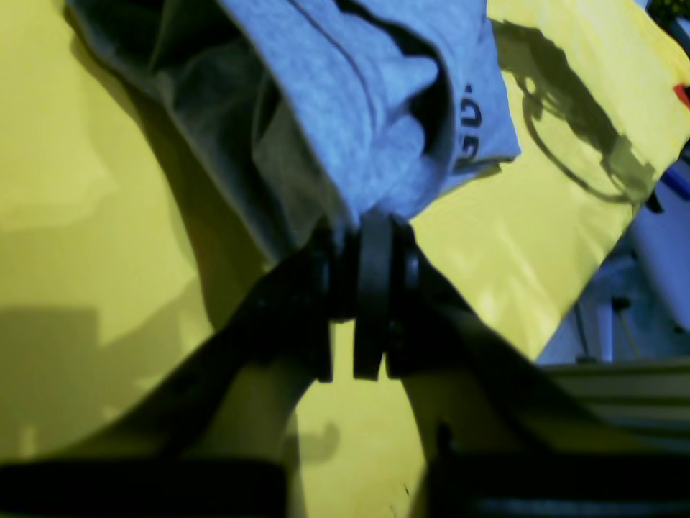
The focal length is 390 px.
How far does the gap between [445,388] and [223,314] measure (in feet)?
0.406

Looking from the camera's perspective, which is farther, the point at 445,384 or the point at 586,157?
the point at 586,157

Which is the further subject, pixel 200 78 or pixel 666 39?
pixel 666 39

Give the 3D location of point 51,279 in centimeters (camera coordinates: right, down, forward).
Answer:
(-11.3, 0.8, 15.2)

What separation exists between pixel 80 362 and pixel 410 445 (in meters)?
0.155

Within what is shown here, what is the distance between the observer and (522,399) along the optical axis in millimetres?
58

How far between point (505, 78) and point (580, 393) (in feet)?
0.924

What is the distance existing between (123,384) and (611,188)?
16.96 inches

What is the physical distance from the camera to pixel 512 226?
296mm

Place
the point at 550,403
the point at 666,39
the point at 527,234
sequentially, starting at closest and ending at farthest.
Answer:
1. the point at 550,403
2. the point at 527,234
3. the point at 666,39

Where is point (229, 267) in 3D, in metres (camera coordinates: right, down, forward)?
(-0.053, 0.004, 0.182)

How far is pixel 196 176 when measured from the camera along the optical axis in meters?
0.189

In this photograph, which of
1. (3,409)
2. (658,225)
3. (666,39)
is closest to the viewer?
(3,409)

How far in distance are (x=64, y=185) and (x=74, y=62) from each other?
0.200ft

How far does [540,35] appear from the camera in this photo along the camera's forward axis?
39.4 centimetres

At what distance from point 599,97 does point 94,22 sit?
463 mm

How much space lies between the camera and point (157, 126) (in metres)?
0.187

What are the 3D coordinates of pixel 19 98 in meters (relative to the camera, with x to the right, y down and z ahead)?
(-0.136, -0.067, 0.165)

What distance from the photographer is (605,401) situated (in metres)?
0.301

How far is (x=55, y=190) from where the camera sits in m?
0.161

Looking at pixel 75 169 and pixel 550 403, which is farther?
pixel 75 169

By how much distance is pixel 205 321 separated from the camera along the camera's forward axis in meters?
0.171

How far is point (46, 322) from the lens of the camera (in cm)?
14.7
